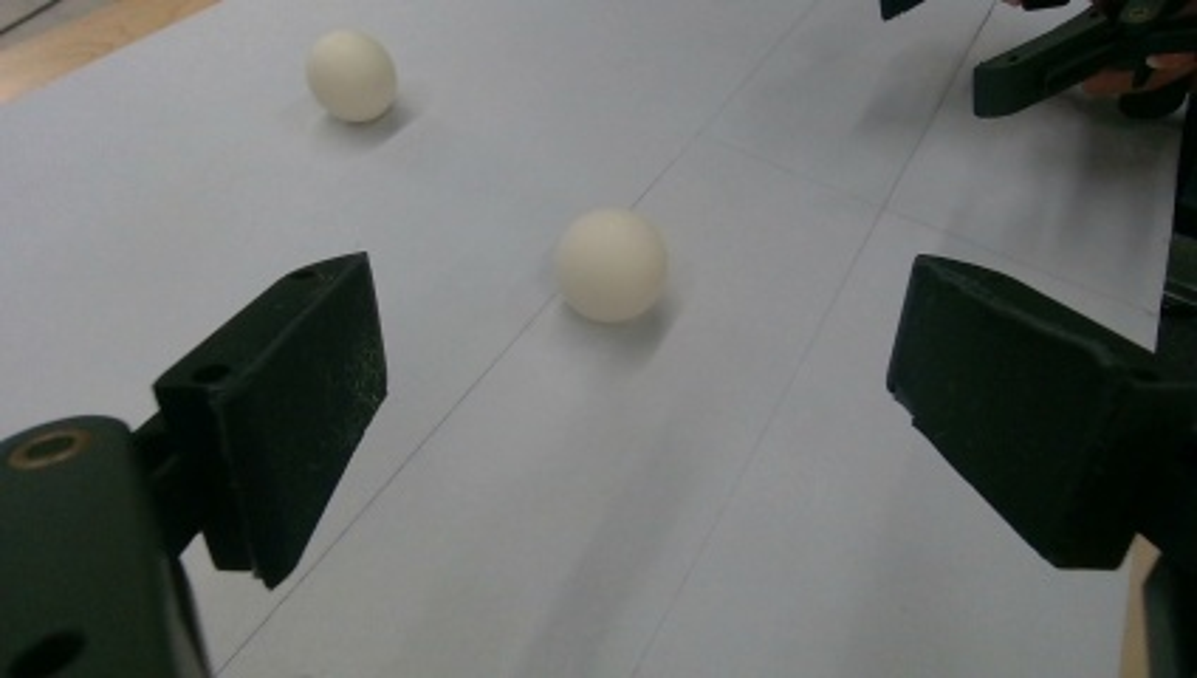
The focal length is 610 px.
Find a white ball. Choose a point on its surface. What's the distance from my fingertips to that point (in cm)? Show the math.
Where the fingertips would meet: at (624, 312), depth ≈ 10.8 cm
White ball: at (614, 261), depth ≈ 20.3 cm
Forward = object depth - fingertip depth = 20.3 - 10.8 = 9.5 cm
Right of the fingertips ≈ 0.1 cm
Down from the fingertips ≈ -2.1 cm
Distance = √(forward² + right² + down²) = √(9.5² + 0.1² + (-2.1)²) = 9.7 cm
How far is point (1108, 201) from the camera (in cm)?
27.5
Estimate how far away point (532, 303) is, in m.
0.234
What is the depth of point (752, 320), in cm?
23.1
